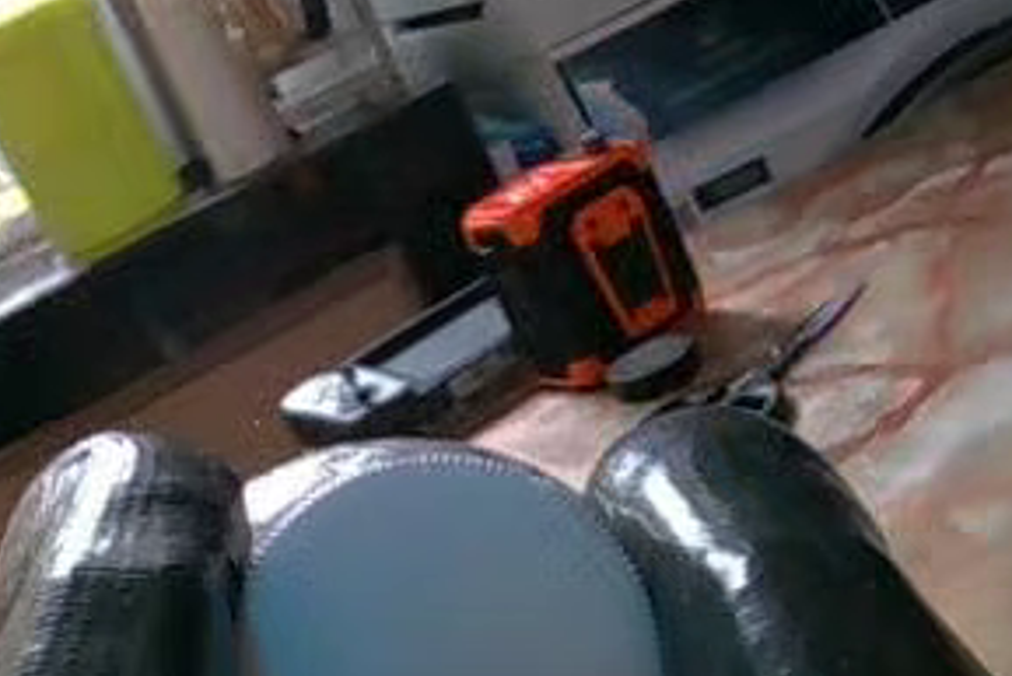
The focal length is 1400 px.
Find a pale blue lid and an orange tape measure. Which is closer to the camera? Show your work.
Pale blue lid: pixel (449, 670), depth ≈ 8.7 cm
Orange tape measure: pixel (590, 257), depth ≈ 64.1 cm
Comparison: 8.7 < 64.1
Answer: pale blue lid
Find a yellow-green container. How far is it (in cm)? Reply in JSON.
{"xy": [71, 110], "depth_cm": 112.9}
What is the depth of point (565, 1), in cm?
98.1
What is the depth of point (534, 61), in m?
1.026
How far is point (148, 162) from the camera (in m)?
1.166
